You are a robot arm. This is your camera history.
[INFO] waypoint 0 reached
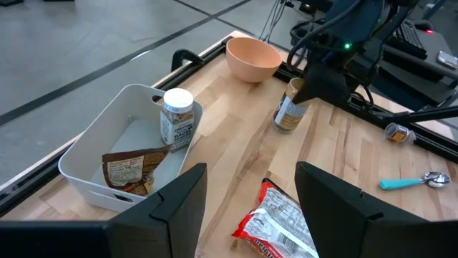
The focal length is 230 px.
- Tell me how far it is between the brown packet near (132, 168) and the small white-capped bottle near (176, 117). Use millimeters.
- Estimated: 104 mm.
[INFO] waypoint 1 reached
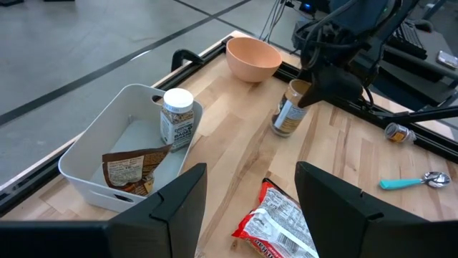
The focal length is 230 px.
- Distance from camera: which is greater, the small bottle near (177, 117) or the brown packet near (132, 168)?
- Farther: the small bottle
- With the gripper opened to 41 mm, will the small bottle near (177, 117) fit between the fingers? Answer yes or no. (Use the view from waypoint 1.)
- No.
